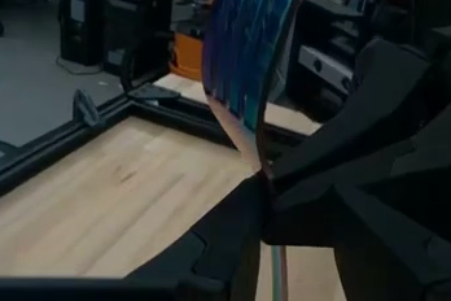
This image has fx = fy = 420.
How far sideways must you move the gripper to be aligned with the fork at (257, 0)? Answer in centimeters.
left 1.2

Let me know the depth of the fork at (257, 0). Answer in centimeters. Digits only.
9.4

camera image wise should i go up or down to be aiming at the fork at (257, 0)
up

